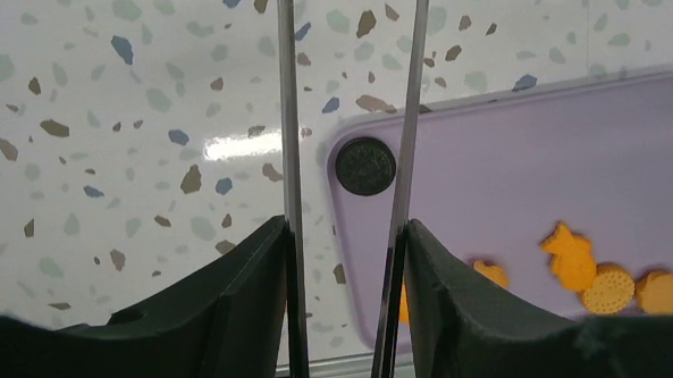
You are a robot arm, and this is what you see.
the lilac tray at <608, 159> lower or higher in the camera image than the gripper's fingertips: Higher.
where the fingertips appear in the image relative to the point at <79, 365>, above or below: Above.
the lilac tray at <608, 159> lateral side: Right.
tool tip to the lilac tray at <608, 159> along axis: 15 centimeters.
